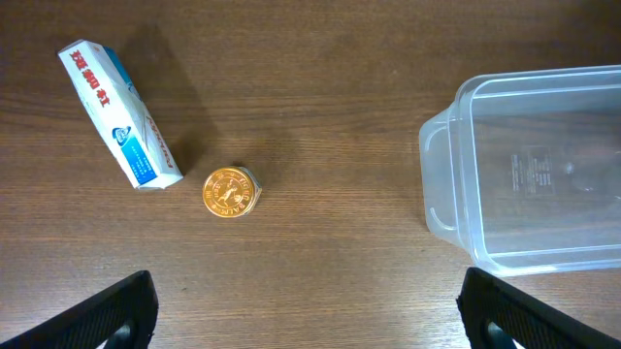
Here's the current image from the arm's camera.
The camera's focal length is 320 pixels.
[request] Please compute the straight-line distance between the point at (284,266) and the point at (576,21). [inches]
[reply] approx 15 inches
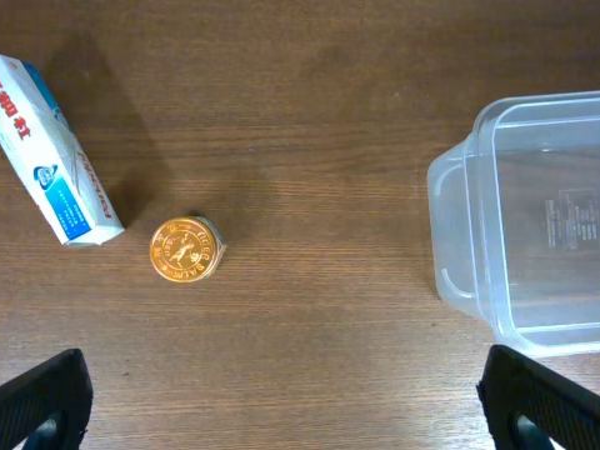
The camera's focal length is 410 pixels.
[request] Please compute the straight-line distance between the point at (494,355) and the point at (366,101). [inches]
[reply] approx 10 inches
